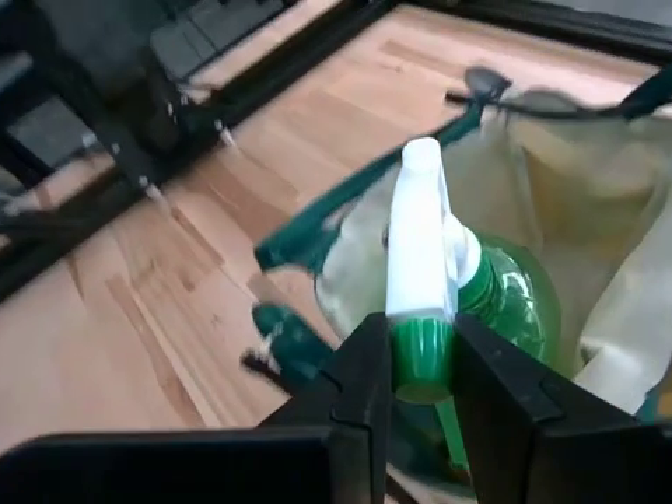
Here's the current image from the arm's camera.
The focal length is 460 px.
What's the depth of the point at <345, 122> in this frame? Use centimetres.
roughly 50.7cm
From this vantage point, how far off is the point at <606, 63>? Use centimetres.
roughly 41.4cm
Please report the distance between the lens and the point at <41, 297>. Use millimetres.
roughly 515mm
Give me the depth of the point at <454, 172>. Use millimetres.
roughly 216mm
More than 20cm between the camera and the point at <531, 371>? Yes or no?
no
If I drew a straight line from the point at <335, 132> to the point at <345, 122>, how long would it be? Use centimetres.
roughly 1.7cm
